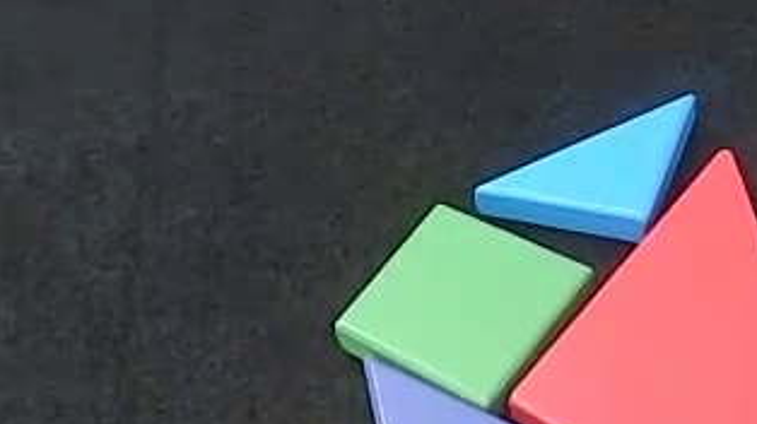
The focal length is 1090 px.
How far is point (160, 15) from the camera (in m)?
0.290
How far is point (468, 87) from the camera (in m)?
0.249
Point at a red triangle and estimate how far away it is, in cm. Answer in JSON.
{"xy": [678, 381], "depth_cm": 18.7}
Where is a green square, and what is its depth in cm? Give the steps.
Location: (468, 297)
Edge pixels: (379, 271), (543, 341)
Apparent size = √((543 - 379)² + (341 - 271)²) = 178 px
Real size ≈ 3.4 cm
Distance from the camera = focal length × real size / apparent size = 1090 × 3.4 / 178 = 20.8 cm
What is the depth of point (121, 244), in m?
0.251
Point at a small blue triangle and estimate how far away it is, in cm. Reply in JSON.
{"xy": [601, 184], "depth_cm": 21.5}
